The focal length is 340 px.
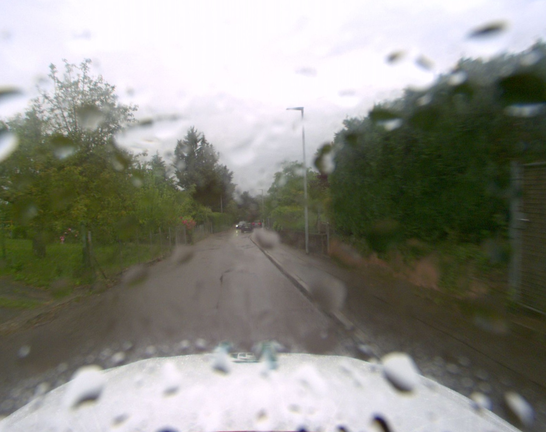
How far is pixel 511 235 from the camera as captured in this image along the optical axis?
4.54 metres

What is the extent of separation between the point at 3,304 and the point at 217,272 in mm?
6002

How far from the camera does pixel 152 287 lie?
8.01m

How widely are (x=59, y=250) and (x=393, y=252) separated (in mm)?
14177

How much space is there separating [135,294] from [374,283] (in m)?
5.22

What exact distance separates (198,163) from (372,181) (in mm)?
55547

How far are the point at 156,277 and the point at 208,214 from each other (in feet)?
117

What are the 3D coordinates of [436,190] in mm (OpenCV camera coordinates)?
(2443, -369, 5467)

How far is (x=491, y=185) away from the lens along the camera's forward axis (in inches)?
181

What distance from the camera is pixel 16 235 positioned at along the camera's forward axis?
63.6 ft

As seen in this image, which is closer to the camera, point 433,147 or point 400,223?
point 433,147

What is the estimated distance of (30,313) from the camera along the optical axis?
17.4 feet

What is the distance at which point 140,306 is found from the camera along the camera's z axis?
243 inches

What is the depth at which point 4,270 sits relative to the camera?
24.0 feet

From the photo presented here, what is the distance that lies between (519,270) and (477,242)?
2.22ft

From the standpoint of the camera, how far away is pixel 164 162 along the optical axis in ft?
226

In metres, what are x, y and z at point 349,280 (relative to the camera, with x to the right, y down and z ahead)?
(1.71, 1.48, 8.04)

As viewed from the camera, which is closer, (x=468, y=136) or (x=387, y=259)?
(x=468, y=136)

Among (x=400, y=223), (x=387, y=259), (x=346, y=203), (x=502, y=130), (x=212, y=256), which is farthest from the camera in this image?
(x=212, y=256)

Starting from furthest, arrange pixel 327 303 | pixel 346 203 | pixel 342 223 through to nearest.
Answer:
1. pixel 342 223
2. pixel 346 203
3. pixel 327 303

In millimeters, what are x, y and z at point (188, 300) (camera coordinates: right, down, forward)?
(-1722, 1669, 6662)

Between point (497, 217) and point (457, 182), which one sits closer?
point (497, 217)

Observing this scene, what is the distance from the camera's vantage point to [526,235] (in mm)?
4378
